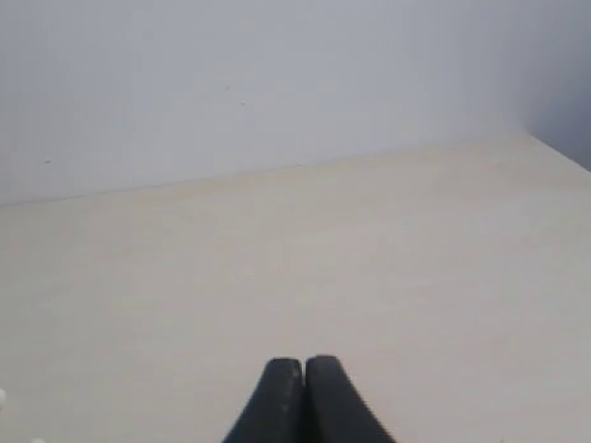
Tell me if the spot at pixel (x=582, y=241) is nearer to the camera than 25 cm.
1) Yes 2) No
2)
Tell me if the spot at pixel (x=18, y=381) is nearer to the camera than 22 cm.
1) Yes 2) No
2)
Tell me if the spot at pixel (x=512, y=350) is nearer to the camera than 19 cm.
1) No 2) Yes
1)
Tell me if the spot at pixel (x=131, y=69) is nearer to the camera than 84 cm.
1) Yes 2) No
1)
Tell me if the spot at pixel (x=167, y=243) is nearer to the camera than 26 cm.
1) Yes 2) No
2)
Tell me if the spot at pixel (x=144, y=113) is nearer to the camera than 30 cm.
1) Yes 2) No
2)
